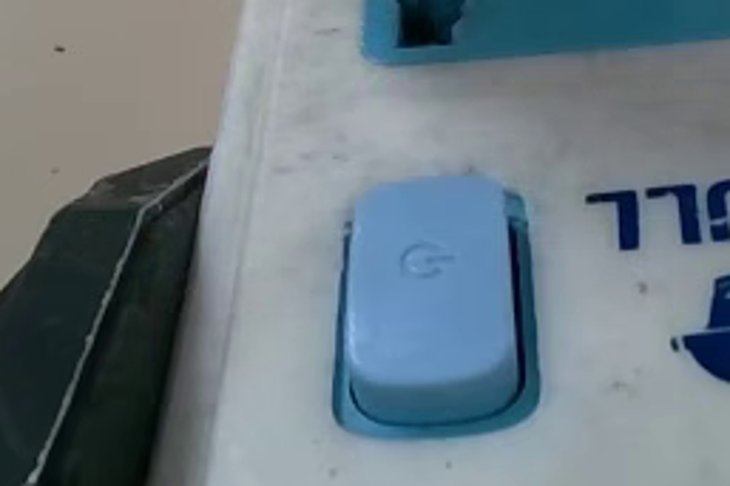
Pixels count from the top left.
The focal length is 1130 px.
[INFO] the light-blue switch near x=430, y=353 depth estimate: 6.7 cm
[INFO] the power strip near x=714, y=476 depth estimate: 6.2 cm
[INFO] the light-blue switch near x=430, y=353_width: 1.0 cm
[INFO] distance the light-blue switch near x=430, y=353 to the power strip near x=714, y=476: 1.8 cm
